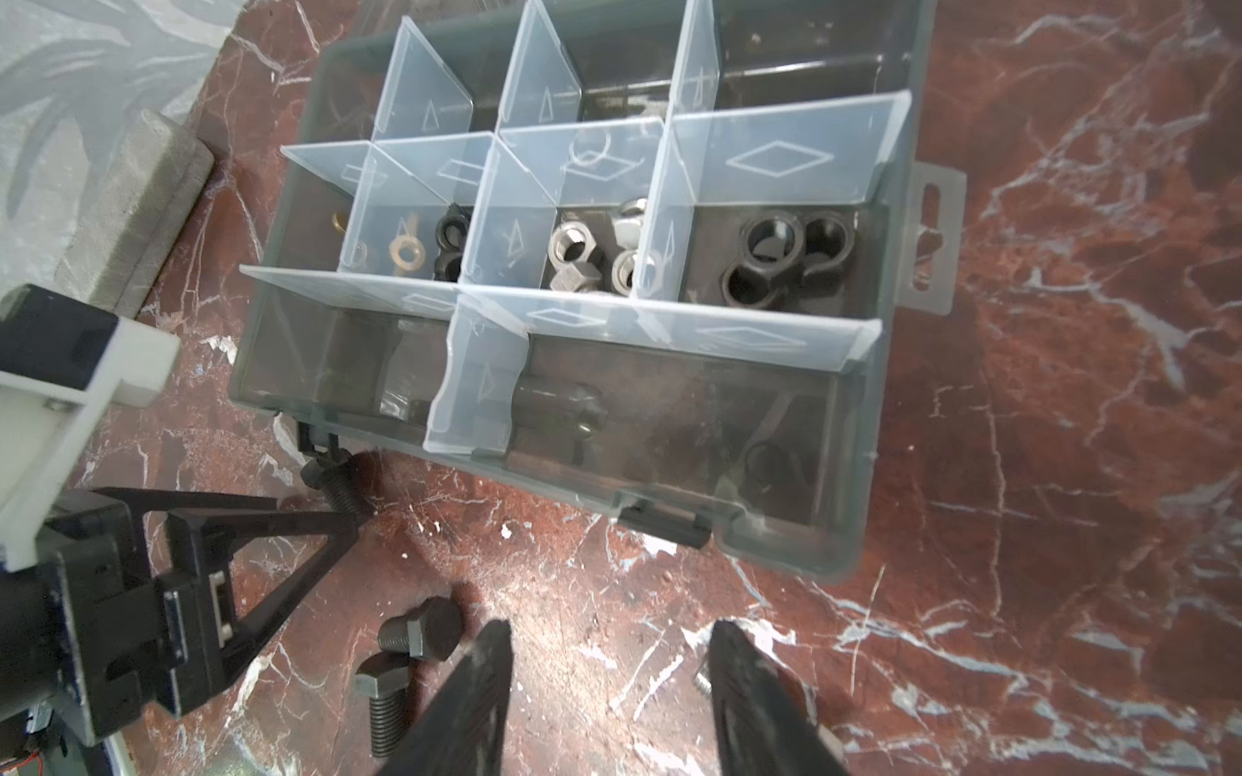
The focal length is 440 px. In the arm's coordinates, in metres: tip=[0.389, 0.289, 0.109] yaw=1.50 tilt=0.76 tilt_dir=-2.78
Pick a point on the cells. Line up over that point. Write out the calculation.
Cells: pixel (780, 160)
Going straight down, the gripper lands at: (687, 568)
Gap right in the picture ~ 0.048 m
Gap up in the picture ~ 0.140 m
Picture right, in the arm's axes = (cos(yaw), sin(yaw)) = (cos(1.50), sin(1.50)) = (0.071, 0.997)
Picture up, in the arm's axes = (-sin(yaw), cos(yaw)) = (-0.997, 0.071)
Move = gap right * picture right + gap up * picture up = 0.048 * (0.071, 0.997) + 0.140 * (-0.997, 0.071) = (-0.136, 0.058) m
Goal = tip + move = (0.389, 0.289) + (-0.136, 0.058) = (0.253, 0.347) m
Length of the move = sqrt((-0.136)**2 + 0.058**2) = 0.148 m
Lined up before moving (within 0.02 m)? 0.148 >= 0.02, so no
